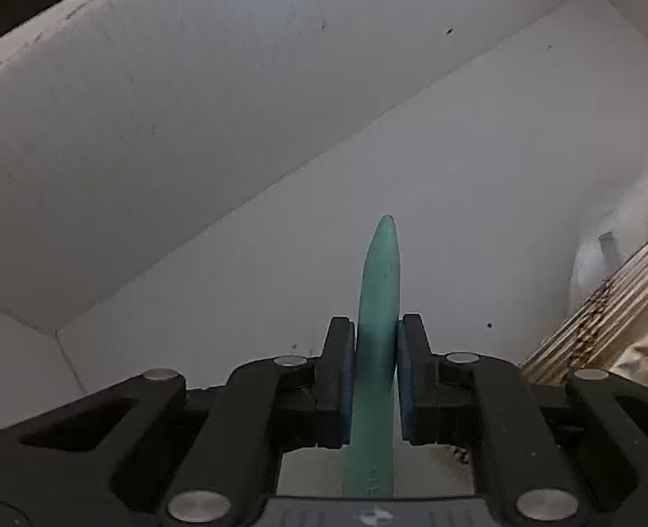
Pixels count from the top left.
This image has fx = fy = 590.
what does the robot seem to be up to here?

gripping a slim object

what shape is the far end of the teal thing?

it narrows to a slightly rounded point.

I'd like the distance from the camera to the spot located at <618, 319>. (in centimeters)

Around 14.5 centimetres

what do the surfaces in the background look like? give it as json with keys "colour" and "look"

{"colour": "whitish grey", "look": "plain flat panels with a few dark specks"}

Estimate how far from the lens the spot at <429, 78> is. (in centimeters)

Around 21.4 centimetres

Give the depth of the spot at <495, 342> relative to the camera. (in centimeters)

Around 18.9 centimetres

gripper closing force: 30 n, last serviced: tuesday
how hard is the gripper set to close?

30 n

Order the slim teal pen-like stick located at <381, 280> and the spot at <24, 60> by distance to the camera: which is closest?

The spot at <24, 60>

